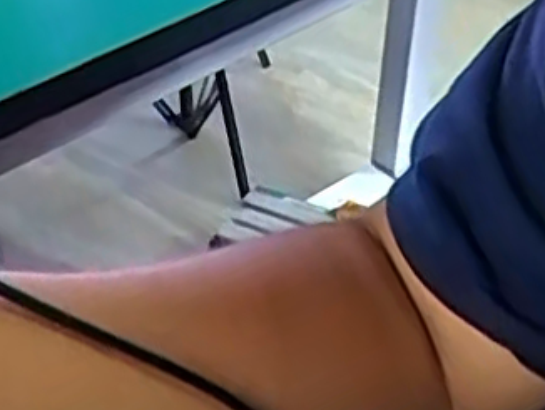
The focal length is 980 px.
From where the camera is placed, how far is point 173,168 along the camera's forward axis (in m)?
1.424

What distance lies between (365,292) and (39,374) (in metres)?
0.147

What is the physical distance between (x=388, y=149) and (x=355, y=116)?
427mm

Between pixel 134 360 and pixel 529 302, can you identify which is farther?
pixel 529 302

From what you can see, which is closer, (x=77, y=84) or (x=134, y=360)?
(x=134, y=360)

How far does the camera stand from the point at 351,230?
0.380 meters

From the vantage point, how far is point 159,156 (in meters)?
1.386

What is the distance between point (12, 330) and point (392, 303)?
6.31 inches

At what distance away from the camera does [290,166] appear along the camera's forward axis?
1.621 metres

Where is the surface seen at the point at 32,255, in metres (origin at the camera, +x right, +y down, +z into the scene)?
(-0.333, 0.070, 1.341)

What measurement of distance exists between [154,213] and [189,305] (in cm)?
117.5

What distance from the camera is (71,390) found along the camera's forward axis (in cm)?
23.7

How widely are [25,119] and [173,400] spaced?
0.579ft

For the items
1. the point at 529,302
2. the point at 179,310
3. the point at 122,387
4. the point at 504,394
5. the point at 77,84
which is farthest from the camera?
the point at 77,84

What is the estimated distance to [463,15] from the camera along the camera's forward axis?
1.793 m

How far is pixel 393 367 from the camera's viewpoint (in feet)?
1.119

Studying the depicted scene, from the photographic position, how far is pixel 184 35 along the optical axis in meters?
0.438

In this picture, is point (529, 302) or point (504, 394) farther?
point (504, 394)

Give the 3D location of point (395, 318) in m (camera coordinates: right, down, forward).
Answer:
(0.042, 0.039, 0.348)

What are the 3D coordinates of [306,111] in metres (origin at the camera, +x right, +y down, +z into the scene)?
(0.055, -0.152, 1.601)

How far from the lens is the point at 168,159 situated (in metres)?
1.402

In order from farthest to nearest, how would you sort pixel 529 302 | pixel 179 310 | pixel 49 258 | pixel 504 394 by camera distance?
pixel 49 258 > pixel 504 394 > pixel 529 302 > pixel 179 310

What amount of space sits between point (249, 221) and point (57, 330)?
0.908 metres
